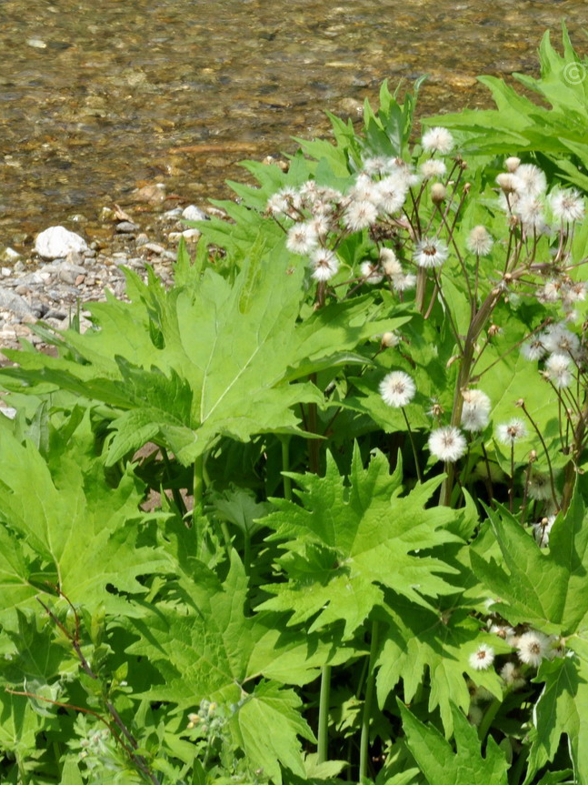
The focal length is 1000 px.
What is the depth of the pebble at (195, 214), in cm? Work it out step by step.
Edge pixels: (181, 215), (206, 216)
Real size ≈ 13.7 cm
Size in pixels = √((206 − 181)² + (216 − 215)²) = 25 px
Depth = focal length × real size ÷ size in pixels = 1000 × 13.7 ÷ 25 = 548.0 cm
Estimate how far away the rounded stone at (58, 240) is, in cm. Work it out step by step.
Edge pixels: (34, 249), (85, 241)
Real size ≈ 26.9 cm
Size in pixels = √((85 − 34)² + (249 − 241)²) = 52 px
Depth = focal length × real size ÷ size in pixels = 1000 × 26.9 ÷ 52 = 517.3 cm
